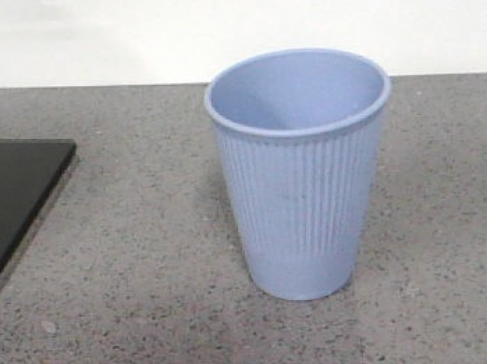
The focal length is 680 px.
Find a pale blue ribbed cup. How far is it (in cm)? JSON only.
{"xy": [295, 114], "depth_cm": 34.5}
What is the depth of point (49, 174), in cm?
47.2
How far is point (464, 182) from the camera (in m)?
0.415
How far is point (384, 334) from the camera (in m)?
0.330
